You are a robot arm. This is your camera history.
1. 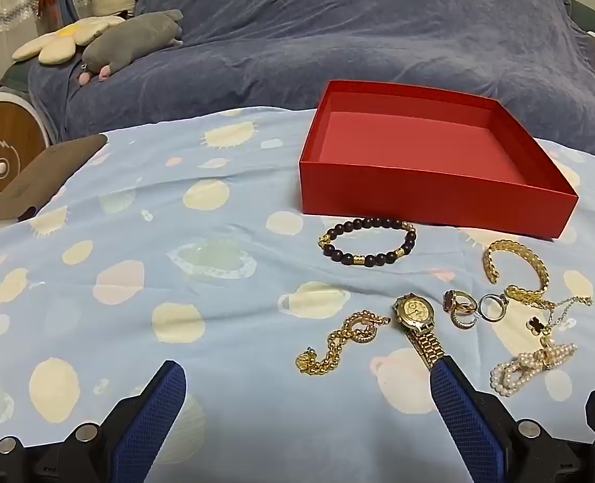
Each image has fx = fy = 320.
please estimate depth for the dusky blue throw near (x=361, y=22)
96.2 cm

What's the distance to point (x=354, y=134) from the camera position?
37.5 cm

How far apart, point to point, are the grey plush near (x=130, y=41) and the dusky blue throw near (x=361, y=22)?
81.7 cm

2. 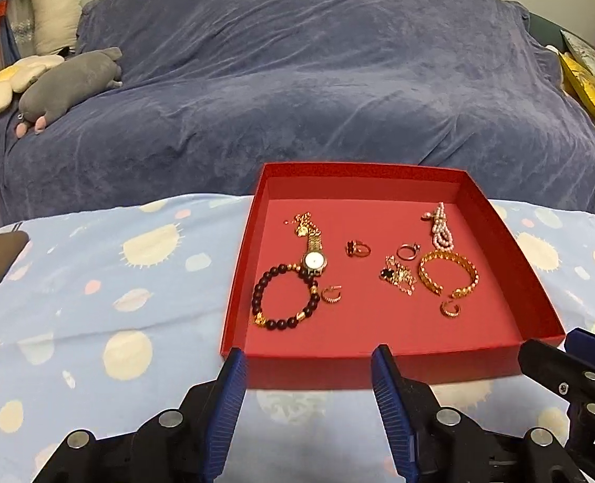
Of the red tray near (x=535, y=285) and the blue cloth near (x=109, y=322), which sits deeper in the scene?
the blue cloth

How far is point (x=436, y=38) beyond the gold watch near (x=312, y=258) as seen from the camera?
69.4 cm

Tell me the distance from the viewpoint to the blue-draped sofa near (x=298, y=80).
83.0 cm

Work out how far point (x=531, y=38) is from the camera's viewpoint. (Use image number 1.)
85.8 cm

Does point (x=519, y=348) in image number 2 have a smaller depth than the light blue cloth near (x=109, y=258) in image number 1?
yes

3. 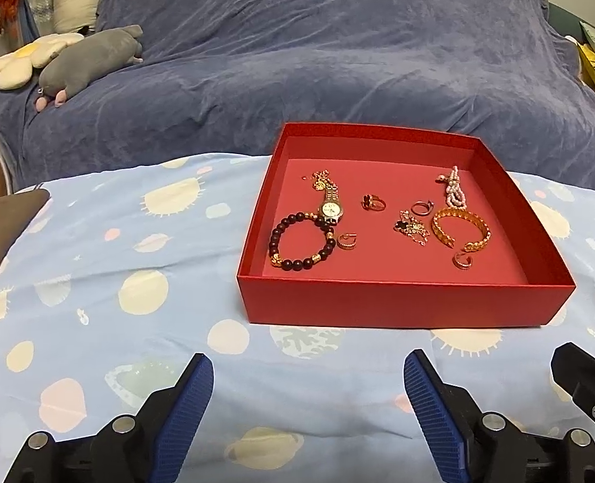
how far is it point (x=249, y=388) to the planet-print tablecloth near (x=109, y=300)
14.2 cm

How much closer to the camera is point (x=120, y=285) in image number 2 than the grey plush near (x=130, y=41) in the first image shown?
61.1 cm

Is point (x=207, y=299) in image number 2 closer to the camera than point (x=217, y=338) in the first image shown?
no

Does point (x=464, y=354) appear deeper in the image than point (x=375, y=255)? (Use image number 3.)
no

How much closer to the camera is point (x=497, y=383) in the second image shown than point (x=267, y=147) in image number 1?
16.3 cm

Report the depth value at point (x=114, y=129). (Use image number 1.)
88.8 cm

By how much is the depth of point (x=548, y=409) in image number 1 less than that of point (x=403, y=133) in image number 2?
61.3 cm

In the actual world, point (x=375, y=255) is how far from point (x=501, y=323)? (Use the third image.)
11.8 cm

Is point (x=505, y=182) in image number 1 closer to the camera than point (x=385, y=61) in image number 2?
yes

